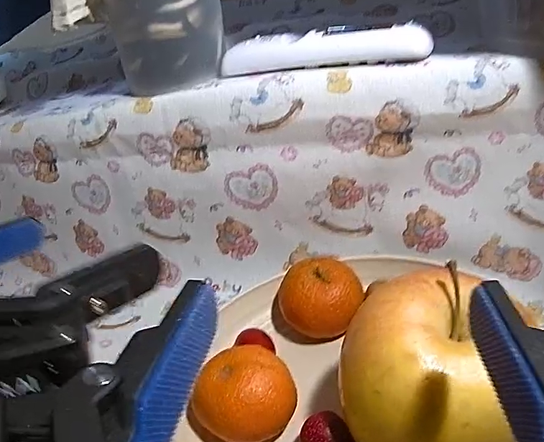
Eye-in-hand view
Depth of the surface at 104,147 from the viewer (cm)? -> Around 30.4 cm
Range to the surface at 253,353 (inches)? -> Around 8.1 in
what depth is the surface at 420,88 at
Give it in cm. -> Around 24.1 cm
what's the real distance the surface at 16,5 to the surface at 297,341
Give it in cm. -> Around 35.8 cm
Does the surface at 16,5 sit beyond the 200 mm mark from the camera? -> Yes
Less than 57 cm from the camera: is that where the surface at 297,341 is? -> Yes
